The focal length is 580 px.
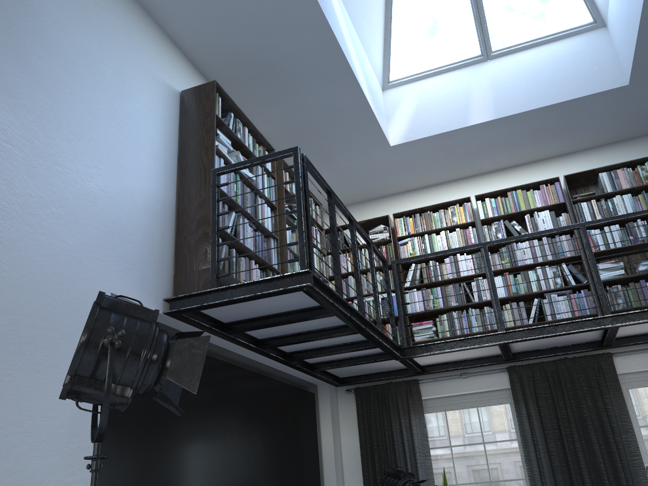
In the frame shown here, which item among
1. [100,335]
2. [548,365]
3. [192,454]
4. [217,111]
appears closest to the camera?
[100,335]

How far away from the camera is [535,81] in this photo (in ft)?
18.1

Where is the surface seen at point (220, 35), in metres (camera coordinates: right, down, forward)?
(-0.77, -1.55, 4.27)

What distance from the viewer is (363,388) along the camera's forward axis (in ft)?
19.8

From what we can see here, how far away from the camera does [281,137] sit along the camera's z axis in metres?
5.54

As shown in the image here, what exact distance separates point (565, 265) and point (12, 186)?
4.81 meters

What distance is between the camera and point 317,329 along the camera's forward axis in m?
4.34

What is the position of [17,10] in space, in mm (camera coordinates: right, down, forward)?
(-1511, -1148, 2811)

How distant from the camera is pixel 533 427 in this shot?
5.34 meters

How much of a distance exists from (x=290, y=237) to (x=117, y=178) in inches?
76.0

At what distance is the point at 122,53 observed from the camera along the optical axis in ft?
11.9

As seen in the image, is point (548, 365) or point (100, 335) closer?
point (100, 335)

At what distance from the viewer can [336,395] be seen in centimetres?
617

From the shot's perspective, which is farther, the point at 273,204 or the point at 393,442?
the point at 393,442

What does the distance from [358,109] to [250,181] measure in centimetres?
143

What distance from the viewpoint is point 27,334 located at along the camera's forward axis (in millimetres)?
2502

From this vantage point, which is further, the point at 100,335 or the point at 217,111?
the point at 217,111

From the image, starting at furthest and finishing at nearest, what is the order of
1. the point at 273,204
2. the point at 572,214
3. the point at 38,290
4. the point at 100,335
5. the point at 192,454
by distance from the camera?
the point at 572,214
the point at 273,204
the point at 192,454
the point at 38,290
the point at 100,335

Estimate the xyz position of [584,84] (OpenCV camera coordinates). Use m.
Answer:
(2.42, -1.47, 5.34)

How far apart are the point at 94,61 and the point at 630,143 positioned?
17.4ft

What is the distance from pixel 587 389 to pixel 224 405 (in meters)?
3.31

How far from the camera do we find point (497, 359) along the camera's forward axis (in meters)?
5.72

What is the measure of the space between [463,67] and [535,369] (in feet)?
10.0
